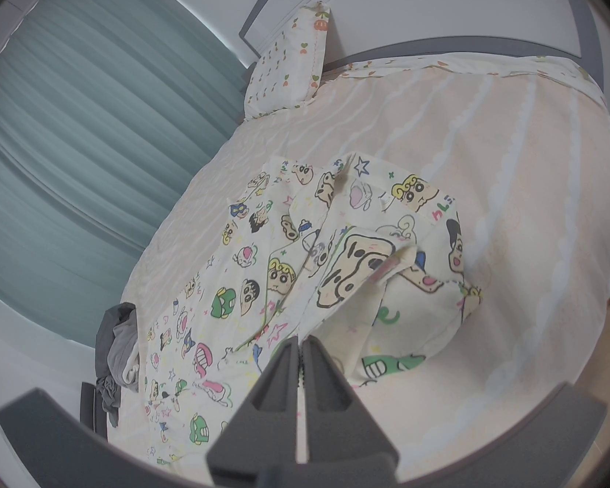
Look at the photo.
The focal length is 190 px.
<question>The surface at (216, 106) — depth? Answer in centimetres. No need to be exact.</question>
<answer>116 centimetres</answer>
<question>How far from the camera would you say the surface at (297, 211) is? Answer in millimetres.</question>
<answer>259 millimetres</answer>
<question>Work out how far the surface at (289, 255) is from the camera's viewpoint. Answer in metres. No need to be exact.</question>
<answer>0.23 metres</answer>
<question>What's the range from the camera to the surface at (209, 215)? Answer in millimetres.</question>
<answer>516 millimetres</answer>
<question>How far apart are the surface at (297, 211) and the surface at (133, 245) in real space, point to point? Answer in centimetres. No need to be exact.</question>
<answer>173 centimetres</answer>
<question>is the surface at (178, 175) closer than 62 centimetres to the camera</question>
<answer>no</answer>
